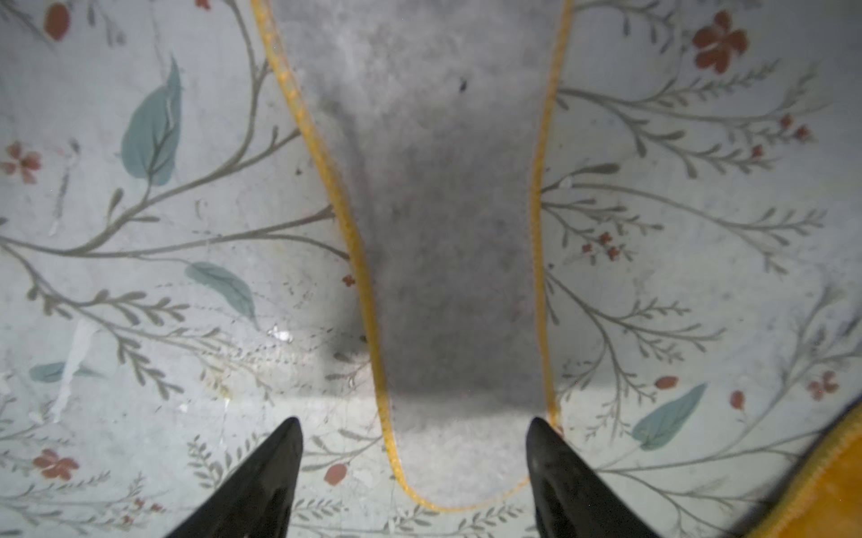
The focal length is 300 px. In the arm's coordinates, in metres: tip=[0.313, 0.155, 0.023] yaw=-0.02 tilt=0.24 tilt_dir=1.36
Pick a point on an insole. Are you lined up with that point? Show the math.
Insole: at (443, 234)
Going straight down, the gripper lands at: (417, 402)
Offset right in the image ≈ 0.008 m
Offset up in the image ≈ 0.058 m
Image right, in the arm's axes = (cos(yaw), sin(yaw)) = (cos(-0.02), sin(-0.02)) = (1.000, -0.020)
Image up, in the arm's axes = (-sin(yaw), cos(yaw)) = (0.020, 1.000)
Move = offset right · image right + offset up · image up = 0.008 · (1.000, -0.020) + 0.058 · (0.020, 1.000) = (0.009, 0.058) m
Target = tip + move = (0.313, 0.155) + (0.009, 0.058) = (0.322, 0.213) m
Length of the move = √(0.009² + 0.058²) = 0.059 m
Lined up (within 0.02 m)? 0.059 ≥ 0.02, so no
